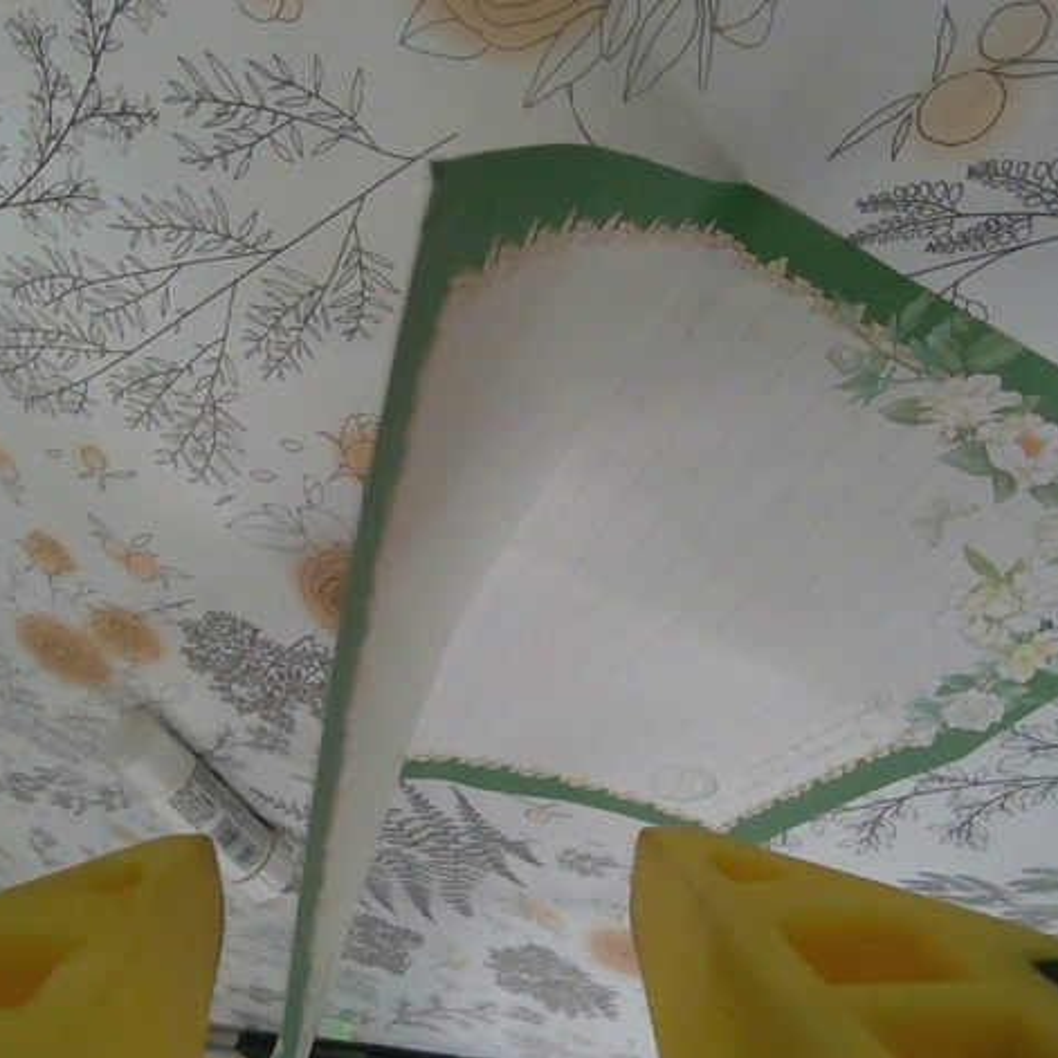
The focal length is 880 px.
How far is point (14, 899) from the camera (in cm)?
7.5
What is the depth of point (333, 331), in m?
0.200
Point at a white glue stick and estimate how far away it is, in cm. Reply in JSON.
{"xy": [165, 776], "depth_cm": 33.5}
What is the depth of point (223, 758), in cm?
34.8
